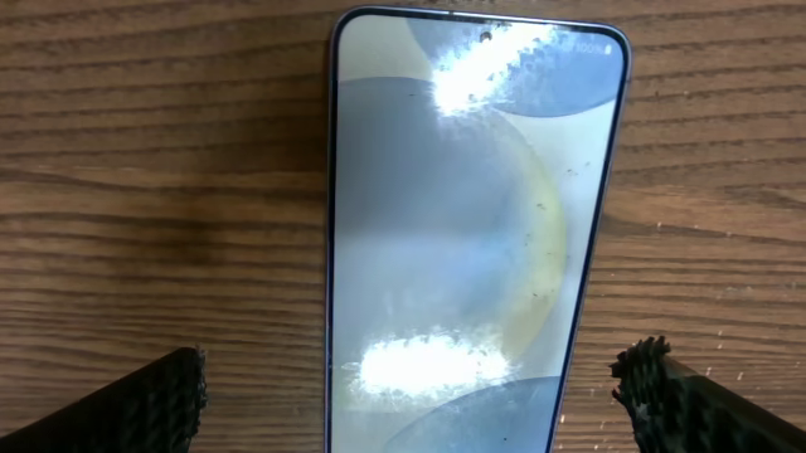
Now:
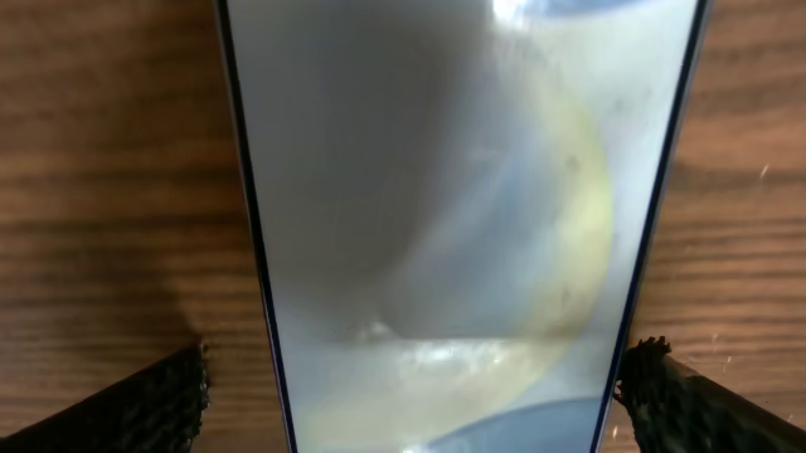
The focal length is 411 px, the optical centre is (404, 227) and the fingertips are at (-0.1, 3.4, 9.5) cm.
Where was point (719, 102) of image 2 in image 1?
[627, 178]
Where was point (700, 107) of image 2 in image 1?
[616, 180]
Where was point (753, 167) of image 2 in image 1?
[651, 223]
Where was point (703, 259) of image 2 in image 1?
[623, 284]
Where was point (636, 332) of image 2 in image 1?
[579, 333]
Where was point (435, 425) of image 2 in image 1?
[436, 395]
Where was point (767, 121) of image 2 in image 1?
[658, 192]
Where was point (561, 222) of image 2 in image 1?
[531, 243]
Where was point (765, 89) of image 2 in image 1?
[655, 172]
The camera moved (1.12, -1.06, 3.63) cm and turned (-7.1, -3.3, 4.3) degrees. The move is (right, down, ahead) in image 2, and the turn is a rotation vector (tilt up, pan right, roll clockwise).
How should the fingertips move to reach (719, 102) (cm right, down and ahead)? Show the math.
Match in image 1: (627, 178)
Lens distortion: small
Without the rotation = (627, 178) rotated by (7.1, 3.3, -4.3) degrees = (658, 104)
Disparity in x = 658 − 719 = -61 px
Pixels from centre = 658 − 404 = 254 px
Depth = (focal length × move right − pixels from centre × move ahead) / disparity = (411 × 1.12 − 254 × 3.63) / (-61) = (460.32 − 922.02) / (-61) = -461.7 / (-61) = 7.6 cm
Right of the camera = (x − centre x) × depth / focal length = (719 − 404) × 7.6 / 411 = 5.8 cm
Down from the camera = (y − centre y) × depth / focal length = (102 − 227) × 7.6 / 411 = -2.3 cm
Offset = (right, down, depth) − fingertips = (5.8, -2.3, 7.6) − (-0.1, 3.4, 9.5) = (5.9, -5.7, -1.9) cm
Would closing now pinch that exact spot? no
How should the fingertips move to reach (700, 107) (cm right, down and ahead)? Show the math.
Match in image 1: (616, 180)
Lens distortion: small
Without the rotation = (616, 180) rotated by (7.1, 3.3, -4.3) degrees = (646, 107)
Disparity in x = 646 − 700 = -54 px
Pixels from centre = 646 − 404 = 242 px
Depth = (focal length × move right − pixels from centre × move ahead) / disparity = (411 × 1.12 − 242 × 3.63) / (-54) = (460.32 − 878.46) / (-54) = -418.14 / (-54) = 7.7 cm
Right of the camera = (x − centre x) × depth / focal length = (700 − 404) × 7.7 / 411 = 5.5 cm
Down from the camera = (y − centre y) × depth / focal length = (107 − 227) × 7.7 / 411 = -2.2 cm
Offset = (right, down, depth) − fingertips = (5.5, -2.2, 7.7) − (-0.1, 3.4, 9.5) = (5.6, -5.6, -1.8) cm
Would closing now pinch that exact spot? no
